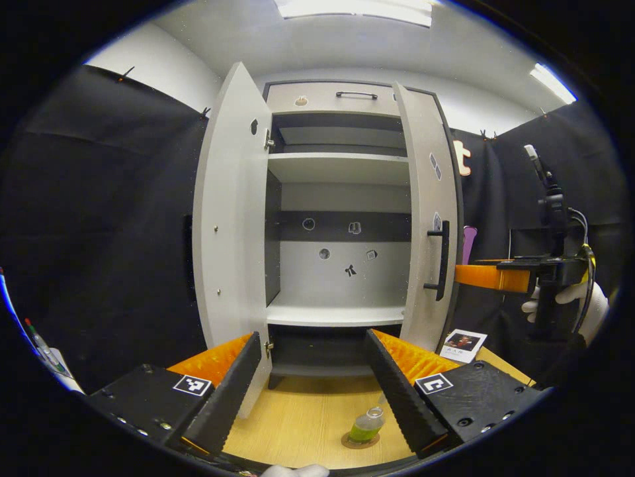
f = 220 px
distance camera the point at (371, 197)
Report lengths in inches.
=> Around 28.0 inches.
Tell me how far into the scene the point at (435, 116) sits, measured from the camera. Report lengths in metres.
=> Roughly 0.442 metres from the viewpoint.
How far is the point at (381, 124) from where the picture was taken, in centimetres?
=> That's 51.9 centimetres.
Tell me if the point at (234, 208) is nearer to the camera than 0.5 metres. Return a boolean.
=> true
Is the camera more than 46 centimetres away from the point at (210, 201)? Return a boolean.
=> false
